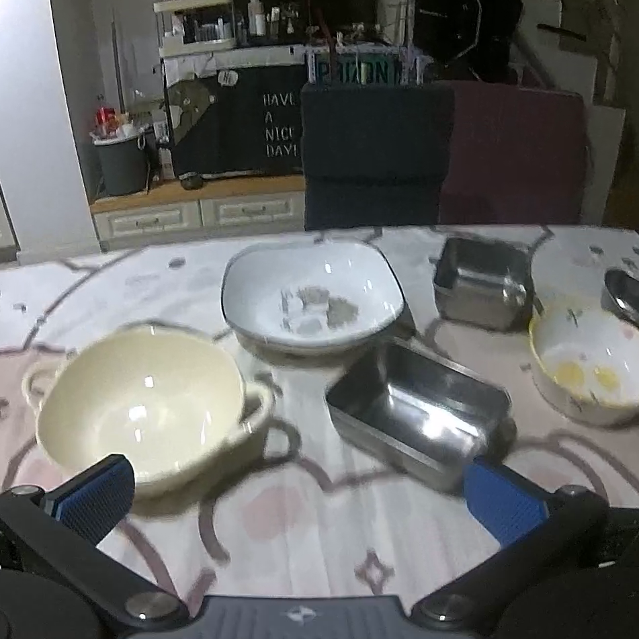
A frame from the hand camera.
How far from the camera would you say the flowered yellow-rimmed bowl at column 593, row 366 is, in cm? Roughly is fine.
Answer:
47 centimetres
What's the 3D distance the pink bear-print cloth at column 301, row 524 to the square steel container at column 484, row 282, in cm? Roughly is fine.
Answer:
40 centimetres
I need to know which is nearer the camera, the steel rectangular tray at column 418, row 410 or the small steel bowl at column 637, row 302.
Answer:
the steel rectangular tray
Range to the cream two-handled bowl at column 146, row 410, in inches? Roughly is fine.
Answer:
18 inches
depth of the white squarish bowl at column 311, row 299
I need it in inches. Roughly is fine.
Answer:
23 inches
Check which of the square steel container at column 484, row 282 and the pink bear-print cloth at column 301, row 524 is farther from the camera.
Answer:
the square steel container
